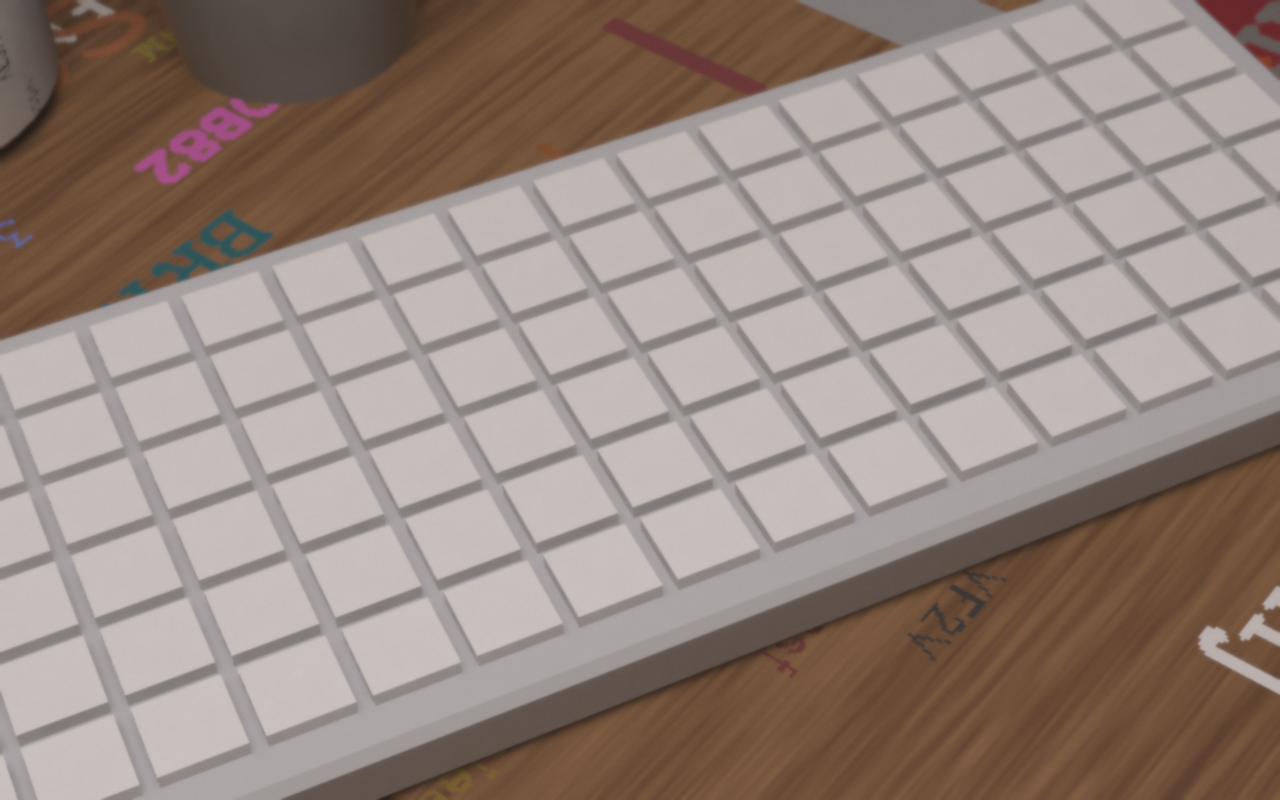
**Question:** Tell me how far into the scene the point at <550, 305> sits, measured from the camera. Roughly is fine.
**Answer:** approx. 475 millimeters

**Question:** Of the two, the keyboard located at <633, 410> and the point at <1146, 23>, which is closest to the camera?
**Answer:** the keyboard located at <633, 410>

**Question:** Quick one: depth of the point at <245, 632>? Roughly is fine.
**Answer:** approx. 419 millimeters

**Question:** Give me the depth of the point at <421, 329>. Roughly is fine.
**Answer:** approx. 470 millimeters

**Question:** How far would I have to move to get from the point at <421, 329> to the keyboard located at <633, 410> in a straight line? Roughly is fine.
**Answer:** approx. 48 millimeters

**Question:** Give me the depth of the point at <116, 354>. Roughly is fine.
**Answer:** approx. 469 millimeters

